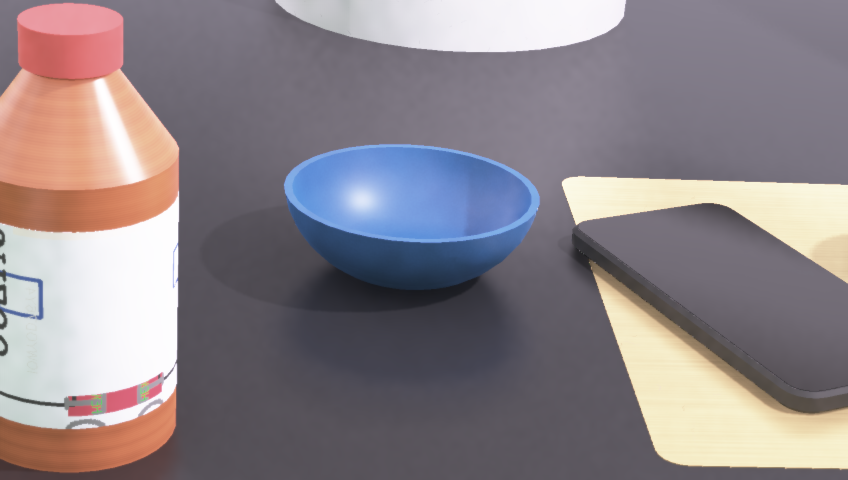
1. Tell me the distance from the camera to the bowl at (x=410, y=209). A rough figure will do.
77 cm.
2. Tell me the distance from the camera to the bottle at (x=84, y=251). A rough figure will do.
56 cm.
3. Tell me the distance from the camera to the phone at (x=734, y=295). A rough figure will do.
72 cm.
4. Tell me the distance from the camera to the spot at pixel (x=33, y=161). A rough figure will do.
56 cm.
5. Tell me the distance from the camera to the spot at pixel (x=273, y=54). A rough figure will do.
96 cm.
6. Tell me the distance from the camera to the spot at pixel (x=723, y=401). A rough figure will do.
66 cm.
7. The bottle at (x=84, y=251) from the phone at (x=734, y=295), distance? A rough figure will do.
26 cm.
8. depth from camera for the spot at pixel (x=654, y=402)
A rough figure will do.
65 cm.
